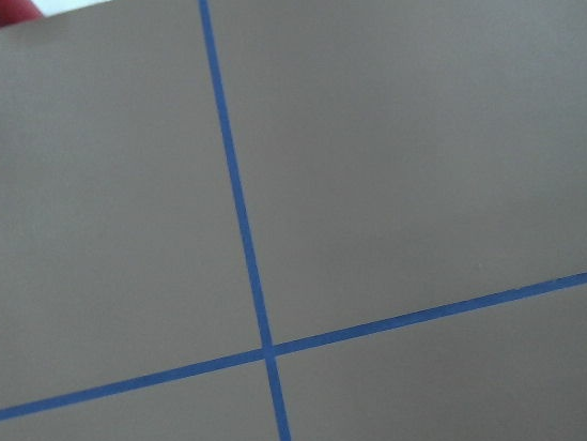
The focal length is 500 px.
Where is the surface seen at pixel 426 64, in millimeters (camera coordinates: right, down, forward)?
(135, -158, 508)

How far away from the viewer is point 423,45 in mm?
512

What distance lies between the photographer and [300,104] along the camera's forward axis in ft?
1.670

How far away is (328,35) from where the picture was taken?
523 millimetres

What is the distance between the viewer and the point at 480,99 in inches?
19.49

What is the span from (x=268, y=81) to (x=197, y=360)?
0.937 ft

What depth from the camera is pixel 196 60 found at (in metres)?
0.529

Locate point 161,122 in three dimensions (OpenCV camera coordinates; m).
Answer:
(-0.135, -0.101, 0.516)

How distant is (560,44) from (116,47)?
46.1 cm

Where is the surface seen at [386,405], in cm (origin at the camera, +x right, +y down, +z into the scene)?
(8.3, 16.4, 43.8)

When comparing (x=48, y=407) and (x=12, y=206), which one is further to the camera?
(x=12, y=206)

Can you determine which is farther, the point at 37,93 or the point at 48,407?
the point at 37,93

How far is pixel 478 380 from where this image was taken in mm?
436

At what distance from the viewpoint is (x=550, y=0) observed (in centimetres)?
51.2

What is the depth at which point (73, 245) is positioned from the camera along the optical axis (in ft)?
1.623

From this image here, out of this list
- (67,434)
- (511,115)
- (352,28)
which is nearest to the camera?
(67,434)

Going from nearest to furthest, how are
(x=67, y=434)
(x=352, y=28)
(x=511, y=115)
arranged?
(x=67, y=434), (x=511, y=115), (x=352, y=28)

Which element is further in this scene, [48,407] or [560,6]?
[560,6]

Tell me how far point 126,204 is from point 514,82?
1.330 feet

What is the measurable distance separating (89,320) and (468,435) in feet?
1.193

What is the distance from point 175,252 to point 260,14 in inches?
10.48

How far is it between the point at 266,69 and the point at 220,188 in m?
0.136

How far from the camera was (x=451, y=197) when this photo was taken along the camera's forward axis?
47.5 centimetres
